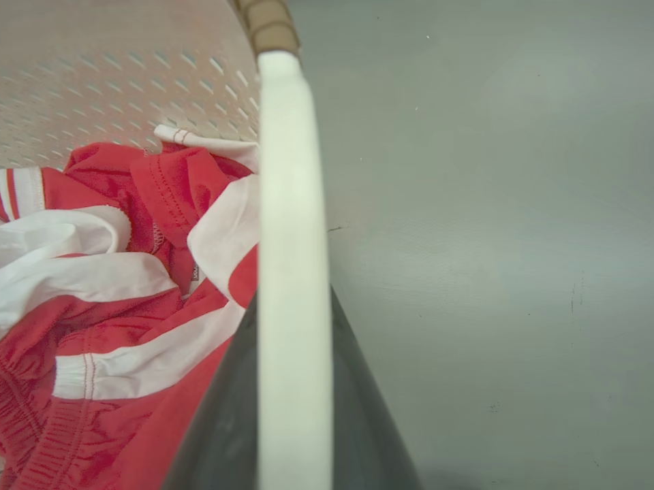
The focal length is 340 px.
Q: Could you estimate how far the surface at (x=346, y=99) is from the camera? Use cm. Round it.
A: 28 cm
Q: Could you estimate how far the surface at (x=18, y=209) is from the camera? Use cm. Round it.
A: 18 cm
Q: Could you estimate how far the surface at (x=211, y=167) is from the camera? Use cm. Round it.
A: 18 cm
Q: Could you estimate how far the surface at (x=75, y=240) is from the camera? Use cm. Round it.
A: 17 cm
